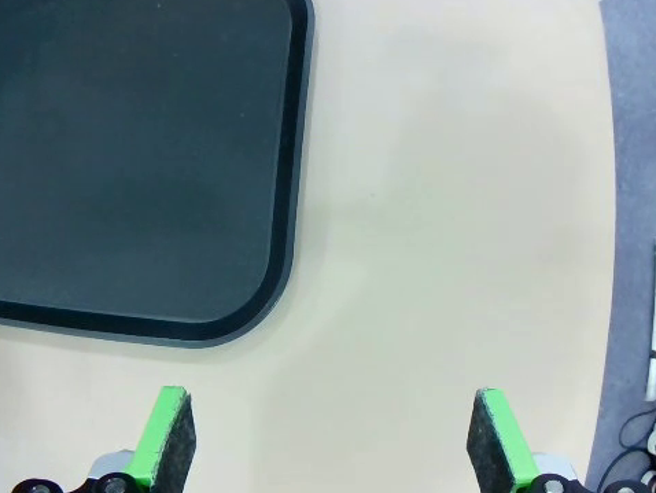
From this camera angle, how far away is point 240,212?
30.4cm

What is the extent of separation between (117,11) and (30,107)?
91 mm

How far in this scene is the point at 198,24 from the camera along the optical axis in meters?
0.31

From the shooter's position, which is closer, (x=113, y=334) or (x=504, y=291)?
(x=113, y=334)

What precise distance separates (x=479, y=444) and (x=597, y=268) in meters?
0.27

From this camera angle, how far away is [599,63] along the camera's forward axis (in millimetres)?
343

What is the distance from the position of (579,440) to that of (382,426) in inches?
6.23

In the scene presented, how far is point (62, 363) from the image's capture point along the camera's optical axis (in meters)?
0.29

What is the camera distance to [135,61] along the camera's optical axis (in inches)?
11.92

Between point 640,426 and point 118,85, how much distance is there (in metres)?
1.58

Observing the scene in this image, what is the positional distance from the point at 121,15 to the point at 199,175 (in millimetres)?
135

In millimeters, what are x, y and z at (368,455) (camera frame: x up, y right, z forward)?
(-137, 26, 306)

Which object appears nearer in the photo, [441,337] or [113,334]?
[113,334]

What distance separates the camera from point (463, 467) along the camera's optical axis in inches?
12.29

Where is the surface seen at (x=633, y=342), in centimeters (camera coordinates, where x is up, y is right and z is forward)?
(-27.9, 89.7, 125.1)

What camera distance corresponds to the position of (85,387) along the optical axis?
0.29m

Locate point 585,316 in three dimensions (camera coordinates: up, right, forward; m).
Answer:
(-0.051, 0.188, 0.328)

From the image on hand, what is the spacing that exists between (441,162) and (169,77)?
189mm

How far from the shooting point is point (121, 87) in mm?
301

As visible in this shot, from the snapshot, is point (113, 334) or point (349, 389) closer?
point (113, 334)

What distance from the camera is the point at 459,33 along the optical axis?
331 mm
